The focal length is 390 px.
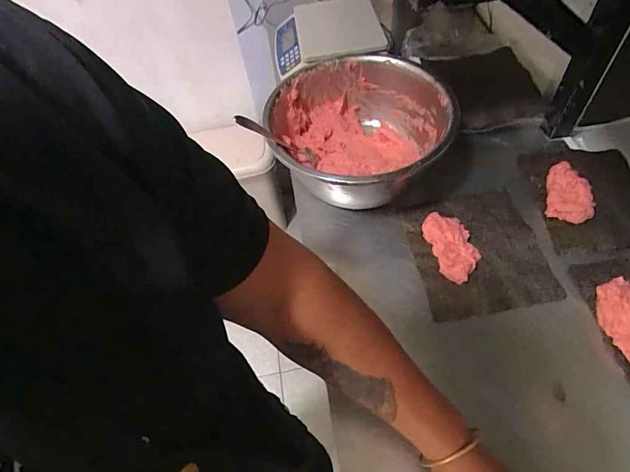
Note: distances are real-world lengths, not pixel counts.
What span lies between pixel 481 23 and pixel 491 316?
0.64 metres

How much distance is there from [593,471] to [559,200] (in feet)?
1.18

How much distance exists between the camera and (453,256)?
0.55 meters

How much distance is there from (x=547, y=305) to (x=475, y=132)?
336 millimetres

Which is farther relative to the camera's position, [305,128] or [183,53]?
[183,53]

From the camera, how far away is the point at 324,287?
0.36m

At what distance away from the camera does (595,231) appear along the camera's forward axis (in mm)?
557

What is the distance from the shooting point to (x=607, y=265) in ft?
1.75

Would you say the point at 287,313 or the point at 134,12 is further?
the point at 134,12

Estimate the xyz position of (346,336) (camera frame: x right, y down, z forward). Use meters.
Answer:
(0.030, 0.094, 0.363)

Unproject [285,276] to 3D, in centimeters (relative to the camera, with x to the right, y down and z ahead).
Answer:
(-2.5, 3.5, 34.0)

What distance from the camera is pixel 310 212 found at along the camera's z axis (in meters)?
0.66

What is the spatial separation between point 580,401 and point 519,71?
0.57m

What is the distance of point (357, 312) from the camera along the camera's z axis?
377mm

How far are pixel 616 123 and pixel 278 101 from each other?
0.61 meters

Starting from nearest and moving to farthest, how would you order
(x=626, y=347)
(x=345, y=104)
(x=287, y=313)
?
(x=287, y=313)
(x=626, y=347)
(x=345, y=104)

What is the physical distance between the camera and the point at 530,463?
16.61 inches

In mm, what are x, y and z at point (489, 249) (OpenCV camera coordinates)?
(264, 20, 574)

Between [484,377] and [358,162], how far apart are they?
1.155 ft

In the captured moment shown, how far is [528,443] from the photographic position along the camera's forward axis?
43.2 cm

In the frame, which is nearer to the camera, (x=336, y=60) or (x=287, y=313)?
(x=287, y=313)

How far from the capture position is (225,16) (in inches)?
45.06

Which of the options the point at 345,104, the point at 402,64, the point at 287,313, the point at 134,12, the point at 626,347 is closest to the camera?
the point at 287,313
